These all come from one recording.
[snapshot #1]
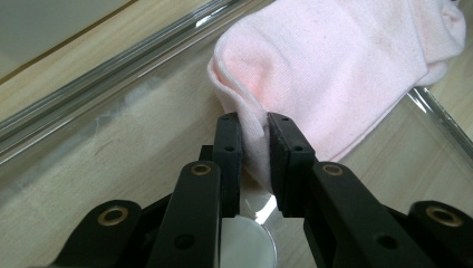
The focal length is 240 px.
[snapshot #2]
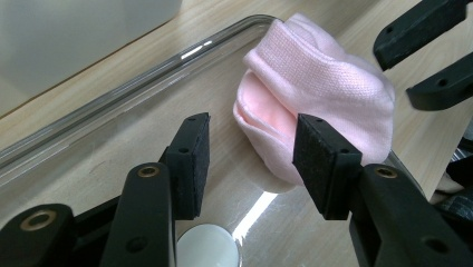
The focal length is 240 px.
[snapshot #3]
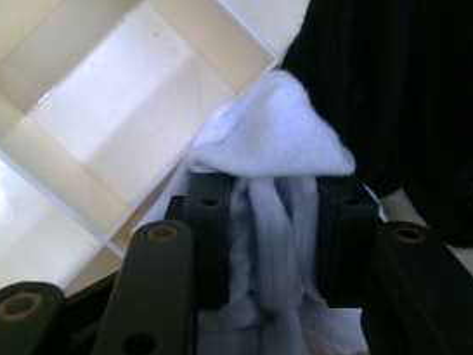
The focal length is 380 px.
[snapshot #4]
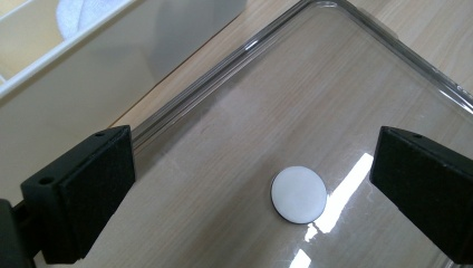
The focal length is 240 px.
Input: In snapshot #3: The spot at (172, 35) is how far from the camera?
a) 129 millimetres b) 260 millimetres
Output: a
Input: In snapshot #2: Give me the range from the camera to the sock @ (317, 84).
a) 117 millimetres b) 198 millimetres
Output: a
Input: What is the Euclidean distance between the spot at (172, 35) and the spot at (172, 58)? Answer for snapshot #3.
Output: 8 millimetres.
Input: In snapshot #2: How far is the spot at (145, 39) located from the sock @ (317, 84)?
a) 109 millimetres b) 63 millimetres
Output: a
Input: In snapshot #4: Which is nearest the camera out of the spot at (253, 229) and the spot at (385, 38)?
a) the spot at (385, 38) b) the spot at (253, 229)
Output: b
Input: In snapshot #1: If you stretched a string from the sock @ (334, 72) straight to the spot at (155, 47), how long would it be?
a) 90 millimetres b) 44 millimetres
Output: a
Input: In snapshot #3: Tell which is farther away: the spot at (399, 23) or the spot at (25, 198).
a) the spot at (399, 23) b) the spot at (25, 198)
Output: b
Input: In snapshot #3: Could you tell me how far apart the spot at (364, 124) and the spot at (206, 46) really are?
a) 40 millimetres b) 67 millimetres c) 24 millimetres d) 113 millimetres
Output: b
